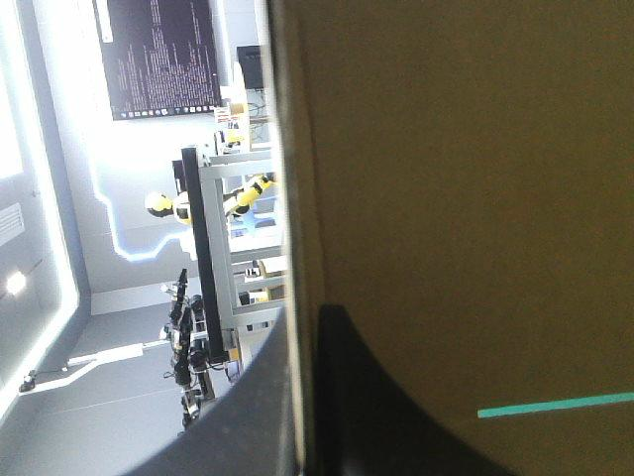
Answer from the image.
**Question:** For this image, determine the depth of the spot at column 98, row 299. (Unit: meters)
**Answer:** 5.10 m

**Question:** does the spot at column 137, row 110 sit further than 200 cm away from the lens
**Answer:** yes

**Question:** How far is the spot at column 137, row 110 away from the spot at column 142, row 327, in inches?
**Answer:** 84 in

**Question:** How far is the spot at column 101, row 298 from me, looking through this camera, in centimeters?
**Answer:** 511 cm

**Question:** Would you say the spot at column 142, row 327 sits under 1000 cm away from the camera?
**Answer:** yes

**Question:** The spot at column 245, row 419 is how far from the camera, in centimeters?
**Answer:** 7 cm

